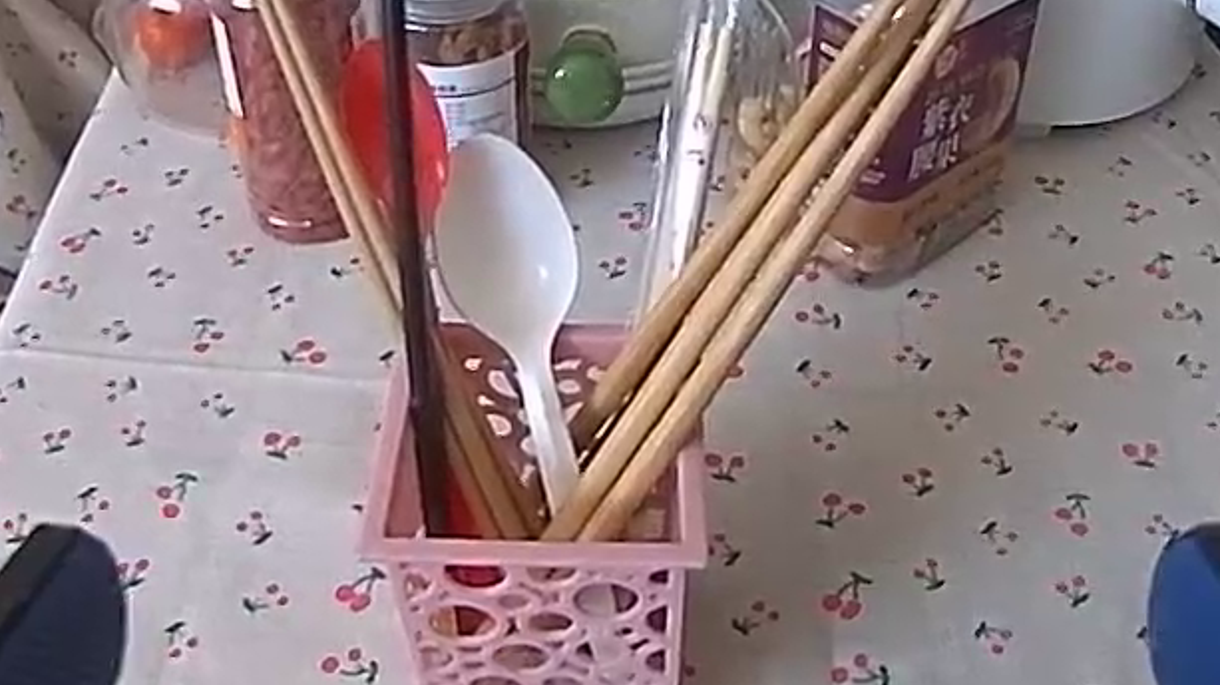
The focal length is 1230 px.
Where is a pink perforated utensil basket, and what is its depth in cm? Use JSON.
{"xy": [536, 644], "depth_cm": 27.9}
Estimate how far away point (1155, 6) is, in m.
0.49
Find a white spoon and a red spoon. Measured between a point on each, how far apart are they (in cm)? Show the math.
White spoon: at (502, 239), depth ≈ 30.4 cm
Red spoon: at (359, 96), depth ≈ 29.2 cm
Offset in the image plane ≈ 4.9 cm
Depth offset = 30.4 - 29.2 = 1.2 cm
Distance = √(offset in the image plane² + depth offset²) = √(4.9² + 1.2²) = 5.0 cm
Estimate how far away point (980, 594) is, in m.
0.35
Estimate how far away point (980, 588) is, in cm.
35.6
